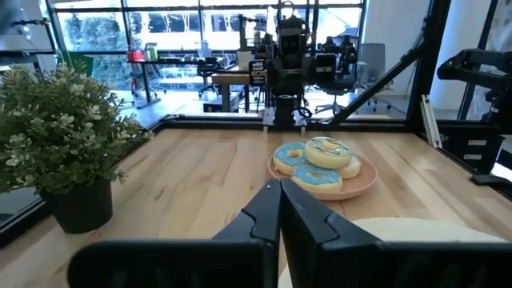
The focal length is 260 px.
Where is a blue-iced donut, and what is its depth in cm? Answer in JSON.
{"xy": [317, 179], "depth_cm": 40.9}
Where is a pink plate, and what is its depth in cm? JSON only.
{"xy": [356, 185], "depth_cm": 44.3}
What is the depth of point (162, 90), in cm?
372.7
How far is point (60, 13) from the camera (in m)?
3.438
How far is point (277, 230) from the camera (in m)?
0.066
